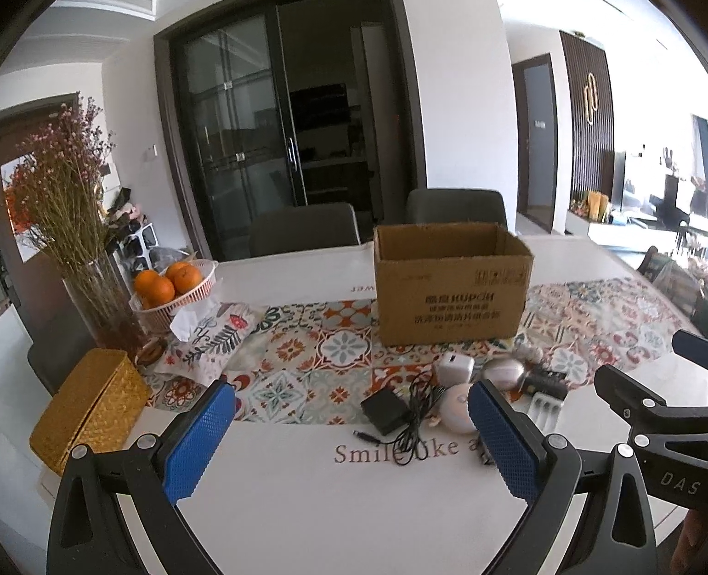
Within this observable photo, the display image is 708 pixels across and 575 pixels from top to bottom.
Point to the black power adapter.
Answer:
[386,409]

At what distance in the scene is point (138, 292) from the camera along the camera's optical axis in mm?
575

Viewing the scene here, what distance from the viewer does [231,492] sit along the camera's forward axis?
25.1cm

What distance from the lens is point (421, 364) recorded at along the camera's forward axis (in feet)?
1.345

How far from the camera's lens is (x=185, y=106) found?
1345 mm

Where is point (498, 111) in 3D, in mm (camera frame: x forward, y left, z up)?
(1261, -844, 1045)

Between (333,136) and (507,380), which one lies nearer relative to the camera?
(507,380)

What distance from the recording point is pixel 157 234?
1.695m

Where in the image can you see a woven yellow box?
(88, 410)

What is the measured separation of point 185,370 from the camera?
39.4 cm

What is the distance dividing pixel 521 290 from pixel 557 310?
193 millimetres

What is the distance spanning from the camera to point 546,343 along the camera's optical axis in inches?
15.56

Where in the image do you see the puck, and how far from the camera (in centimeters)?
(456, 410), 29.6 centimeters

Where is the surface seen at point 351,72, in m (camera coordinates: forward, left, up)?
(1.418, 0.014, 1.376)

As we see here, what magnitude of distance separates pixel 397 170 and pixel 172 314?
1.587 meters

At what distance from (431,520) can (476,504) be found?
5.2 cm

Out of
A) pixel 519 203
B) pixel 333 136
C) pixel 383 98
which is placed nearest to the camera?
pixel 383 98

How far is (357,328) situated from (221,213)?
1680 mm

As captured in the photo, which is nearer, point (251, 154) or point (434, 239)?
point (434, 239)

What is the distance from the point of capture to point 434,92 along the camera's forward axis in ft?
4.073
